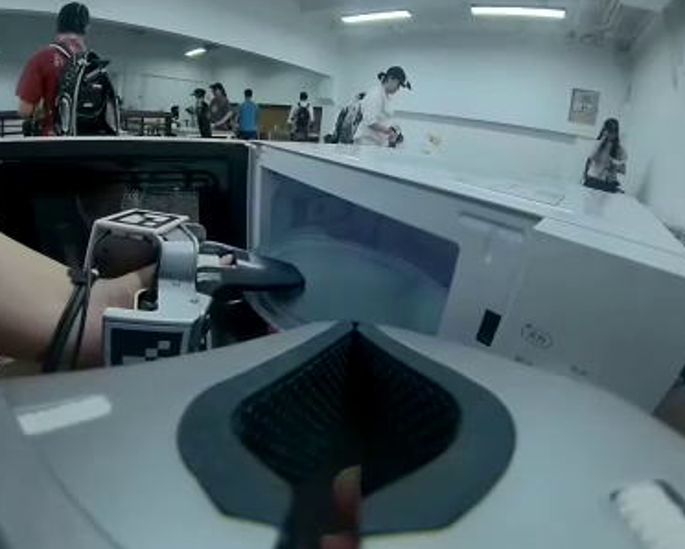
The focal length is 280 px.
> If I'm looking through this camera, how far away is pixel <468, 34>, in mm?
3151 millimetres or so.
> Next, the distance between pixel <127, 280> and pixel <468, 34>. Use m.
Approximately 5.339 metres.
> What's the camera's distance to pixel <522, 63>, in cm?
I'd estimate 294.6 centimetres.
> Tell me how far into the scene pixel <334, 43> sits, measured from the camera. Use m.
It's 4.363 metres away.
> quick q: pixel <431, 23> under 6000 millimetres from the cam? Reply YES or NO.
YES
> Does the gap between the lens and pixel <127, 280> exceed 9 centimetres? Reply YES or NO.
YES
